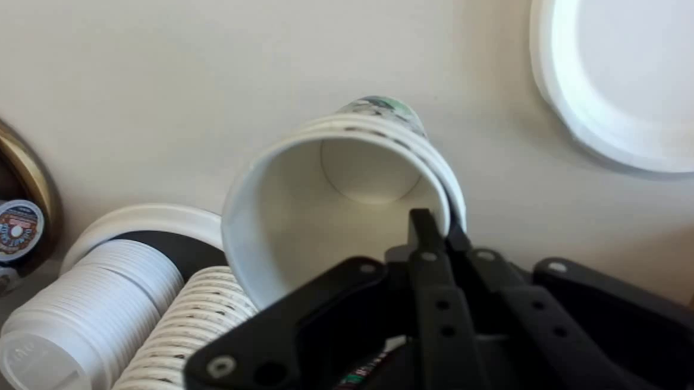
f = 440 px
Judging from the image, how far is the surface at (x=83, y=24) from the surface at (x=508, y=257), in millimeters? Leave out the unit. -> 384
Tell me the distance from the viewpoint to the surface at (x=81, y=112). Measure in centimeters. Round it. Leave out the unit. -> 36
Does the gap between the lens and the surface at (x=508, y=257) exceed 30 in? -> nope
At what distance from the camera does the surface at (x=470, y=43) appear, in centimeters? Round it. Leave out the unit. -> 30
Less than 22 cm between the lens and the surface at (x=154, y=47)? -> nope
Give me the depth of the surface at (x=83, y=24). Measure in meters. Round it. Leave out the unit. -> 0.32
